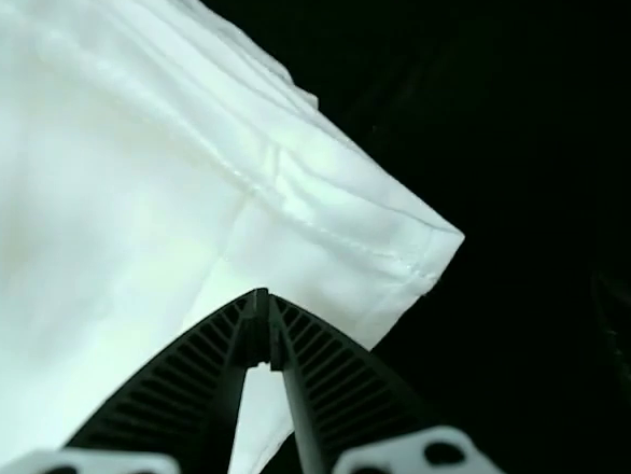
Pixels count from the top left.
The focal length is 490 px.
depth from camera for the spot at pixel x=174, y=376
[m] ~0.097 meters
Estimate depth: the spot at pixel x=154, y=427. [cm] ~8.5 centimeters
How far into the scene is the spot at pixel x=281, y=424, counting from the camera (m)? ~0.177 meters
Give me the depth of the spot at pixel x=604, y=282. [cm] ~15.6 centimeters
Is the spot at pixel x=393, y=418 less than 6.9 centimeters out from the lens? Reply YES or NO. NO
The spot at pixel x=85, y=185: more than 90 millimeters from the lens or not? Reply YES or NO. YES
